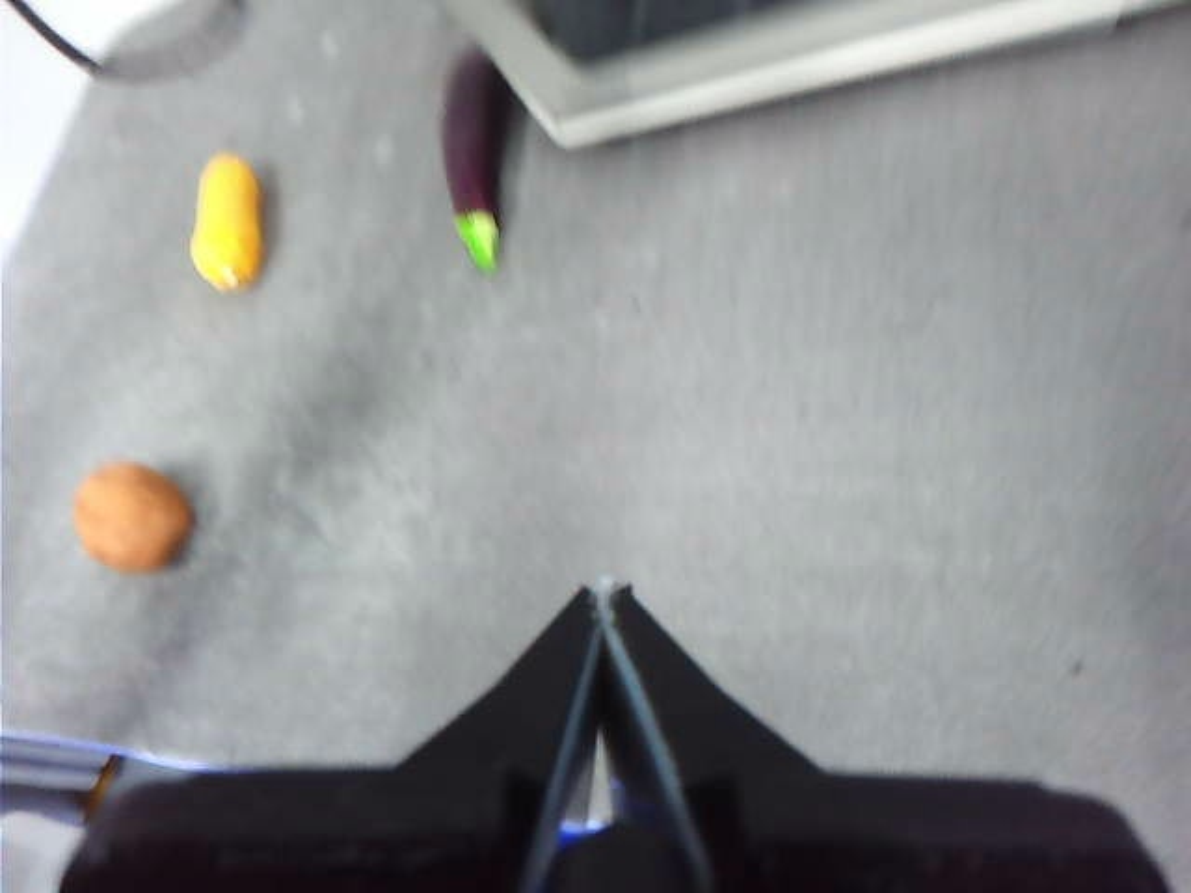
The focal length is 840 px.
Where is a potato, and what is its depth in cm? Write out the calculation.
Pixel: (133, 514)
Opposite edges: (74, 494), (187, 542)
Size in pixels = sqrt((187 - 74)^2 + (542 - 494)^2) = 123 px
Physical size ≈ 7.4 cm
Distance = focal length * physical size / size in pixels = 840 * 7.4 / 123 = 50.5 cm
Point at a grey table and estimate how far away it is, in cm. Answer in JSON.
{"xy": [838, 373], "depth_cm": 38.1}
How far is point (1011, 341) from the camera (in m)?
0.349
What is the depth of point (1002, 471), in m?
0.331
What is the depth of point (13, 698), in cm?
57.3
